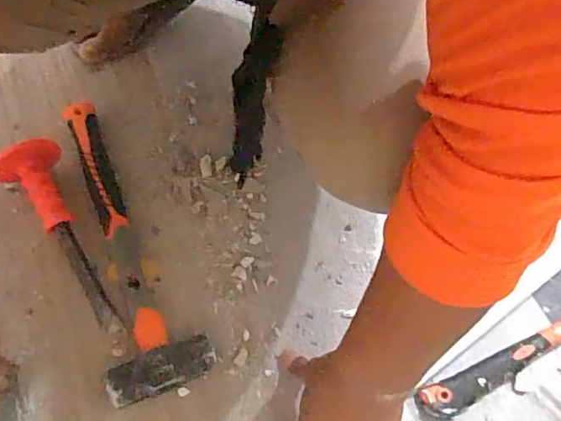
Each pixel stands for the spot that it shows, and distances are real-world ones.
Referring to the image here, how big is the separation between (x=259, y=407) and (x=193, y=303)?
0.127m

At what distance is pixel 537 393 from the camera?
1.852 ft

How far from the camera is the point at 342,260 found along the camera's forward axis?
61.0 centimetres

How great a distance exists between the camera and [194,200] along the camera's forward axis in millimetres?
627

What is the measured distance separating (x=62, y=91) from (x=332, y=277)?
16.65 inches

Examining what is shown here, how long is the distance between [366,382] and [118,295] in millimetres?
284

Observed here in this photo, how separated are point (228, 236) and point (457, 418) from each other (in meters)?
0.303

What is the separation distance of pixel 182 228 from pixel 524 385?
1.326 ft

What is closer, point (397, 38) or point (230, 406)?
point (397, 38)

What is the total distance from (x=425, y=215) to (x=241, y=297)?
1.046ft

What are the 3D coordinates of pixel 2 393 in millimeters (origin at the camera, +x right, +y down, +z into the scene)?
(-265, 175, 492)

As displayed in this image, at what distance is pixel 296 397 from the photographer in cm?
54.1

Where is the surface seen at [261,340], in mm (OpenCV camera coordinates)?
(-20, 137, 557)

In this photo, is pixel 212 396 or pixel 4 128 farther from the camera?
pixel 4 128

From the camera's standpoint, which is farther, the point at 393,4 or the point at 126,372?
the point at 126,372

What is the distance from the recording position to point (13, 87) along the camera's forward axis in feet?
2.232

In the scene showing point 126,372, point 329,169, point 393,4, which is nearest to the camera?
point 393,4

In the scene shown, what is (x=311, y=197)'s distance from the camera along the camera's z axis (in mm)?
638

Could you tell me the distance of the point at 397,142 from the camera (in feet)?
1.187

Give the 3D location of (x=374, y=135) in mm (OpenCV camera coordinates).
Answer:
(65, -51, 371)

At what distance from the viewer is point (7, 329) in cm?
53.8

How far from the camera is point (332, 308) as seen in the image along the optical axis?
0.583 meters

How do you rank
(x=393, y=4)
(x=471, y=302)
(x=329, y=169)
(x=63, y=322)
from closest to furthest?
(x=471, y=302)
(x=393, y=4)
(x=329, y=169)
(x=63, y=322)
